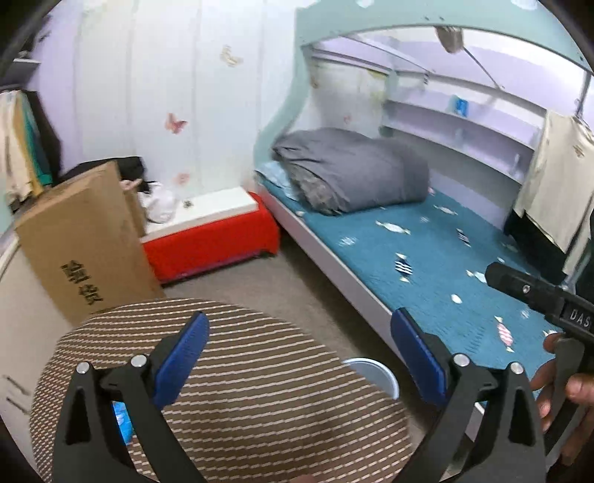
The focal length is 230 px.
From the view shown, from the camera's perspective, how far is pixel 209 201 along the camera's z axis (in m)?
1.254

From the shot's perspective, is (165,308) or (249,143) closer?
(165,308)

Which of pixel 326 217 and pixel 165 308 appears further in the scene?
pixel 326 217

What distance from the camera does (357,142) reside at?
1244 millimetres

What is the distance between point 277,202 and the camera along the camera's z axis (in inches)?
49.57

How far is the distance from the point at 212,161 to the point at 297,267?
33.24 inches

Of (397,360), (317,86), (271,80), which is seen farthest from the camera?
(317,86)

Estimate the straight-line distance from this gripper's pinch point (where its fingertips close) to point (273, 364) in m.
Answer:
0.157

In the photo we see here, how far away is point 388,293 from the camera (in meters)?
0.691

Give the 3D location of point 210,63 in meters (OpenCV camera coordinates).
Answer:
(-0.490, -1.031, 0.889)

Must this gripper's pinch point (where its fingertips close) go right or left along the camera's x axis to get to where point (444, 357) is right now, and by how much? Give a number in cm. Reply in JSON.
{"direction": "right", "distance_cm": 5.5}

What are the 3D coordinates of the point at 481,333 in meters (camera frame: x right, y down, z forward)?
(0.596, 0.278, 0.524)

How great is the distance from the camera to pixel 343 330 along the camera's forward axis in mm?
1041

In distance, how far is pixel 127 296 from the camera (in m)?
0.702

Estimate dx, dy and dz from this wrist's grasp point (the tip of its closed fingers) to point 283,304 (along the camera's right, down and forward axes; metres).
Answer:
(-0.081, 0.258, 1.042)

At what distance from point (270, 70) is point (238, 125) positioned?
1.351 ft

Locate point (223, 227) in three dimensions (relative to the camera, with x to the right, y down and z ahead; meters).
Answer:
(-0.396, -0.111, 1.155)

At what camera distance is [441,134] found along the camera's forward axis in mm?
1242

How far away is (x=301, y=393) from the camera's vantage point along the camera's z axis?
8.53 inches

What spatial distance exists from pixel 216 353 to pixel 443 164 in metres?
1.769

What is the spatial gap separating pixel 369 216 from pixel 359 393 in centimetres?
98.1

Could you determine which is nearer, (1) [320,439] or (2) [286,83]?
(1) [320,439]

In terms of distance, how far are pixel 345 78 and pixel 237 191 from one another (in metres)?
1.133

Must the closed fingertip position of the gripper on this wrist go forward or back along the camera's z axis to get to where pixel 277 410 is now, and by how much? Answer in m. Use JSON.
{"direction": "forward", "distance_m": 0.069}

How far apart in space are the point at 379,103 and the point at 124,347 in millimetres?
2087

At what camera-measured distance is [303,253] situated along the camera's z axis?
1.502 meters

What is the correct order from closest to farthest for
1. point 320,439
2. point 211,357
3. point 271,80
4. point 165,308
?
point 320,439, point 211,357, point 165,308, point 271,80
